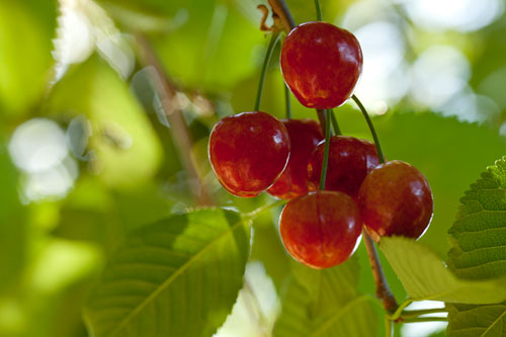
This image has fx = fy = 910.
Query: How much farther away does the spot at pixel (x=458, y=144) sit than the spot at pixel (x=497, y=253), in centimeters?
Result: 10.9 cm.
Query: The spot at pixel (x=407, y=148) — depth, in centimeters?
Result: 33.5 cm.
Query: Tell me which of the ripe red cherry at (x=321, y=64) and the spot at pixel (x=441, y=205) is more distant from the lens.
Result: The spot at pixel (x=441, y=205).
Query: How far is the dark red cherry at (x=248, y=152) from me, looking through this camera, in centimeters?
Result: 23.2 cm.
